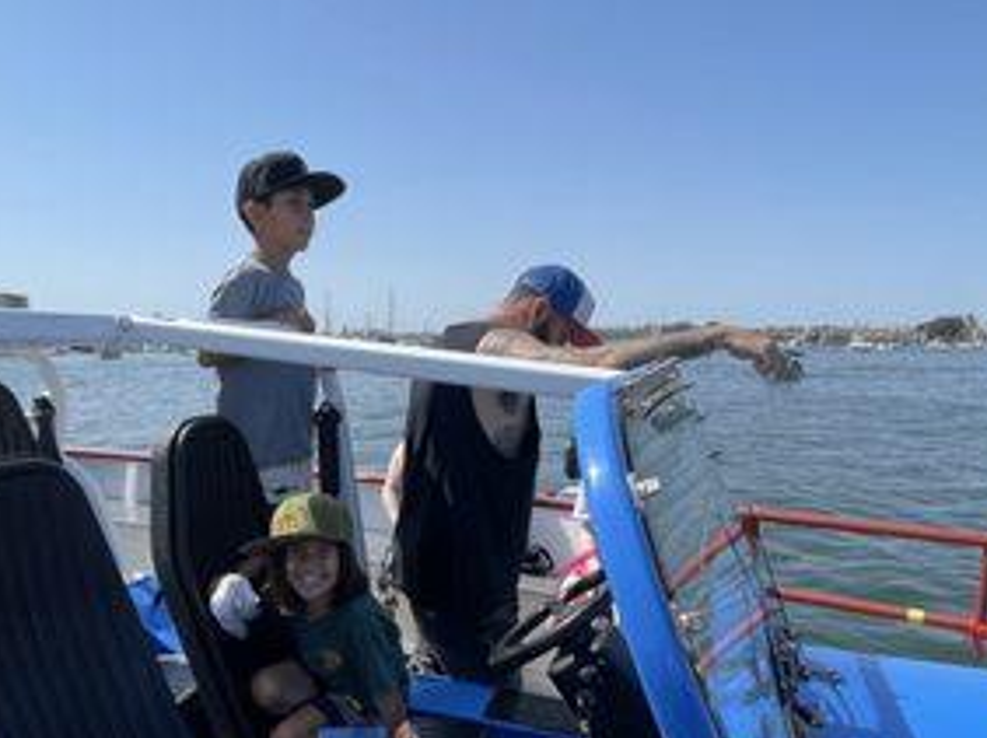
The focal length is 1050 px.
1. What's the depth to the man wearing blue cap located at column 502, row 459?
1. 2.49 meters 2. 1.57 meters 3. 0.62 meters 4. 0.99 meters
1.
